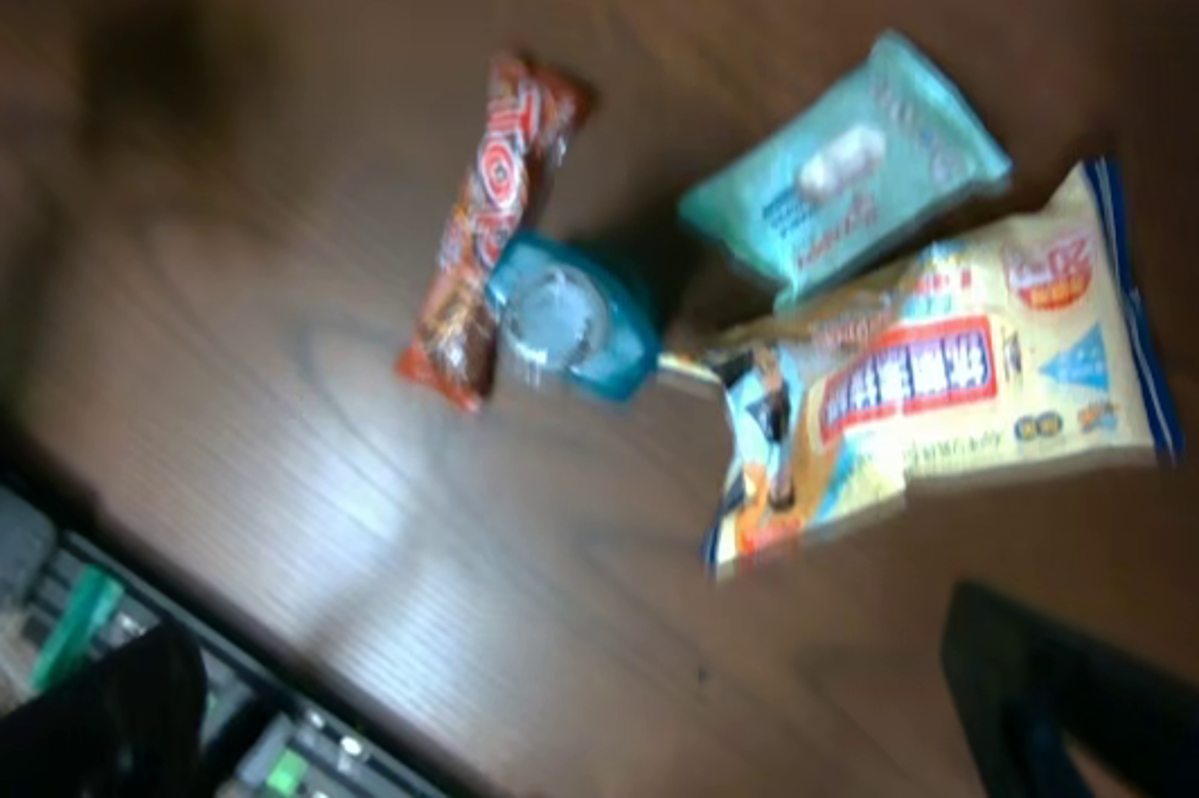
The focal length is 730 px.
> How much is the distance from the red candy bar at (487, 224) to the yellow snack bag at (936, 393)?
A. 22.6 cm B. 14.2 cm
A
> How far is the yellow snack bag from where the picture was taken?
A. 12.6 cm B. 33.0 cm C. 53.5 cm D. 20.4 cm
B
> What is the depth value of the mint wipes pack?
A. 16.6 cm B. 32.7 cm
B
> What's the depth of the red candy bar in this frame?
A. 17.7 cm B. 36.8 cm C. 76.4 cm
B
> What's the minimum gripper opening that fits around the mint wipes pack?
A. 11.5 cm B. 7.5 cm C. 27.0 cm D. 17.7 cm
B
